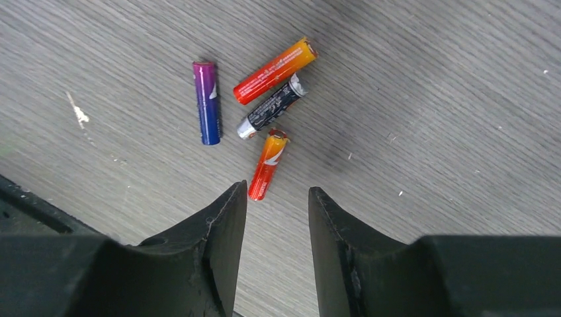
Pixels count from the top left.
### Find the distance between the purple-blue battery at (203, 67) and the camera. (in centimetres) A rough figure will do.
Maybe 14 cm.

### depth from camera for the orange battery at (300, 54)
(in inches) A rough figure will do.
It's roughly 5 in from the lens.

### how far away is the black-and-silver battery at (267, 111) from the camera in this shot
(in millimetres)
Estimated at 139 mm.

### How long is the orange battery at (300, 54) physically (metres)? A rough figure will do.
Around 0.04 m long.

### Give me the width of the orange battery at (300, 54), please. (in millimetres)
10 mm or so.

